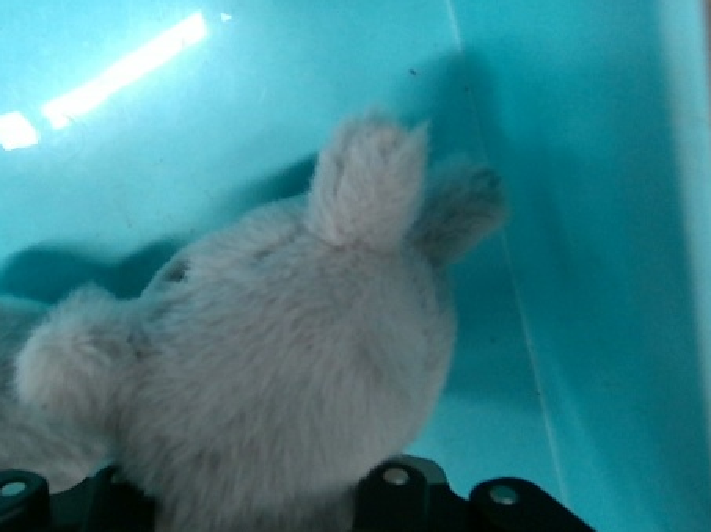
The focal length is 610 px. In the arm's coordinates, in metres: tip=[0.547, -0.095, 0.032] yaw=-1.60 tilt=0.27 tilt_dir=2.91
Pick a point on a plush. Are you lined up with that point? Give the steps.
Plush: at (277, 363)
Going straight down, the gripper lands at: (293, 370)
Error right in the picture ~ 0.005 m, ignoring height (the point only appears left of the landing spot because of the viewpoint)
Error up in the picture ~ 0.052 m
Picture right, in the arm's axes = (cos(yaw), sin(yaw)) = (cos(-1.60), sin(-1.60)) = (-0.029, -1.000)
Picture up, in the arm's axes = (-sin(yaw), cos(yaw)) = (1.000, -0.029)
Move = error right * picture right + error up * picture up = 0.005 * (-0.029, -1.000) + 0.052 * (1.000, -0.029) = (0.052, -0.007) m
Goal = tip + move = (0.547, -0.095) + (0.052, -0.007) = (0.599, -0.102) m
Length of the move = sqrt(0.052**2 + (-0.007)**2) = 0.052 m
Lined up (within 0.02 m)? 0.052 >= 0.02, so no
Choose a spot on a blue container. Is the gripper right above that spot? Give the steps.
Blue container: at (91, 47)
Going straight down, the gripper lands at: (293, 370)
Error right in the picture ~ -0.050 m
Error up in the picture ~ 0.104 m
Picture right, in the arm's axes = (cos(yaw), sin(yaw)) = (cos(-1.60), sin(-1.60)) = (-0.029, -1.000)
Picture up, in the arm's axes = (-sin(yaw), cos(yaw)) = (1.000, -0.029)
Move = error right * picture right + error up * picture up = -0.050 * (-0.029, -1.000) + 0.104 * (1.000, -0.029) = (0.105, 0.047) m
Goal = tip + move = (0.547, -0.095) + (0.105, 0.047) = (0.652, -0.048) m
Length of the move = sqrt(0.105**2 + 0.047**2) = 0.115 m
Lined up (within 0.02 m)? 0.115 >= 0.02, so no
